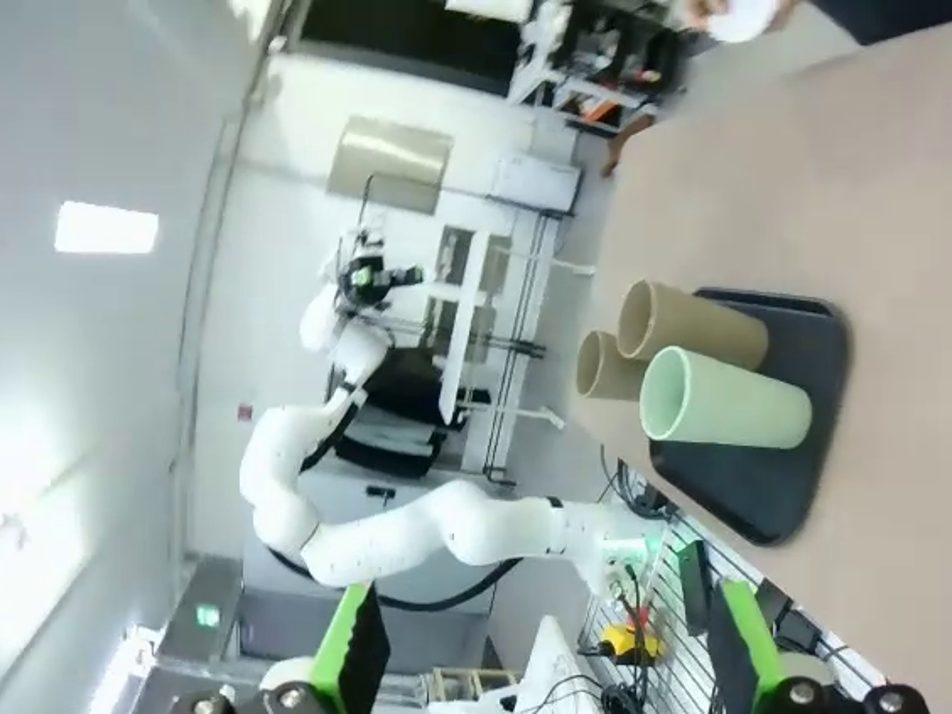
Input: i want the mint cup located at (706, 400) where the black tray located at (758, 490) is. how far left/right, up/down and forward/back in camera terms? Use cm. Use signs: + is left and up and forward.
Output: (-10.2, -9.5, 11.3)
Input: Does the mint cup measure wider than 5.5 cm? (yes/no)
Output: Yes.
